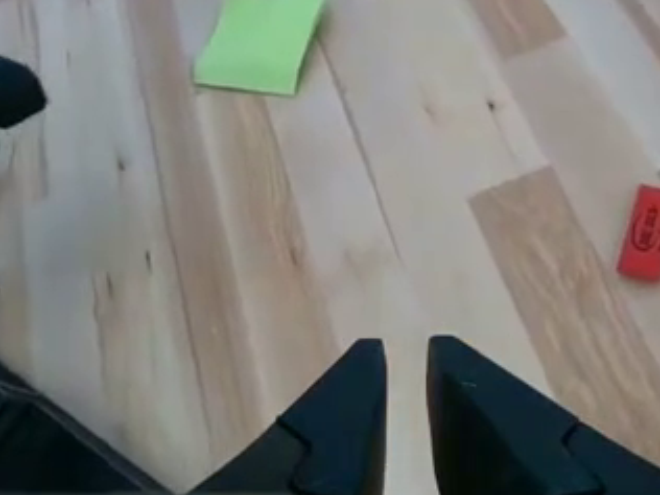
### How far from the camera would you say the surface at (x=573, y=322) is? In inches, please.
Depth: 12.2 in.

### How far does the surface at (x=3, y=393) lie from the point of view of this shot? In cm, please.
Its depth is about 38.1 cm.

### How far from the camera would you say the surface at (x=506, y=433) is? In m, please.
It's 0.071 m away.

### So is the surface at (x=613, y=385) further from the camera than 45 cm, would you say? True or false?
false

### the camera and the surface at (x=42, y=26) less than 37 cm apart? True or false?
false

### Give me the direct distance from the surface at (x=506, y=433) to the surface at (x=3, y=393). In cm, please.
They're about 37.5 cm apart.

